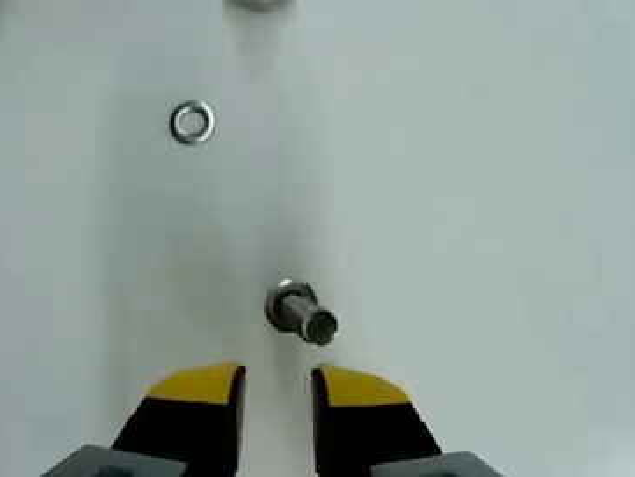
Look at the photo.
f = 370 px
Prompt: How far off is the surface at column 419, row 196 from whoever took this picture, in mm? No need to be exact.
Response: 158 millimetres

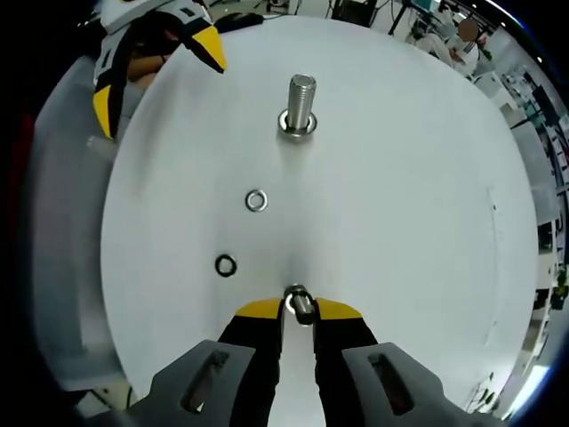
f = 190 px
Prompt: How far off is the surface at column 276, row 182 from whoever took this picture, in mm? No need to be exact.
Response: 162 millimetres

